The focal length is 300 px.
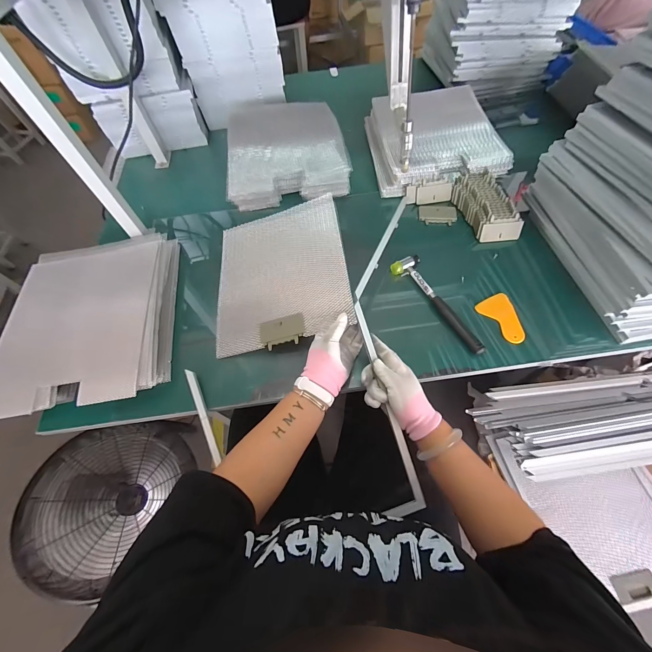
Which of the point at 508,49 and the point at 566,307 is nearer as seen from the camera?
the point at 566,307

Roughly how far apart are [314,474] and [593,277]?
0.685 meters

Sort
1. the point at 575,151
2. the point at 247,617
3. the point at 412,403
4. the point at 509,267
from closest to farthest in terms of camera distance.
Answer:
the point at 247,617 < the point at 412,403 < the point at 575,151 < the point at 509,267

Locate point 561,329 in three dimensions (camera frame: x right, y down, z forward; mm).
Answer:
(496, 6, 628)

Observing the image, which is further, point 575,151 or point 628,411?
point 628,411

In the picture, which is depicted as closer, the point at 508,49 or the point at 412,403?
the point at 412,403

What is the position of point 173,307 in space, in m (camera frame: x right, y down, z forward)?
(-0.315, -0.038, 0.615)

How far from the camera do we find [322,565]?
26.6 cm

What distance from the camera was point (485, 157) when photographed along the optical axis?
69.4 cm

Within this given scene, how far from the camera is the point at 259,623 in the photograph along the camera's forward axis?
22.1cm

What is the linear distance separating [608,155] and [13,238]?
2423mm

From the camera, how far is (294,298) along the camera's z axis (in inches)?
22.20

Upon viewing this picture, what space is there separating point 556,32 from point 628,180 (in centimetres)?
64.9

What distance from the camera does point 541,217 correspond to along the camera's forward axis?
2.109ft

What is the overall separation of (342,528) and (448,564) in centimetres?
10.1

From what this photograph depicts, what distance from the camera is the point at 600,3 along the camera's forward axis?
110.1 cm

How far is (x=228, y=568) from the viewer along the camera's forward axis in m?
0.249

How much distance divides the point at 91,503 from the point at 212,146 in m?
1.088

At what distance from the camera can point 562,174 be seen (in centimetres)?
55.8

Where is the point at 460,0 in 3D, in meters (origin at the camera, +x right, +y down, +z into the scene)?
(0.362, -0.878, 0.804)

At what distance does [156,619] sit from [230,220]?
1081 millimetres

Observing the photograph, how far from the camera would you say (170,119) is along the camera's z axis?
0.810 meters

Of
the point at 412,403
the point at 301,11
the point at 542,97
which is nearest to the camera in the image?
the point at 412,403
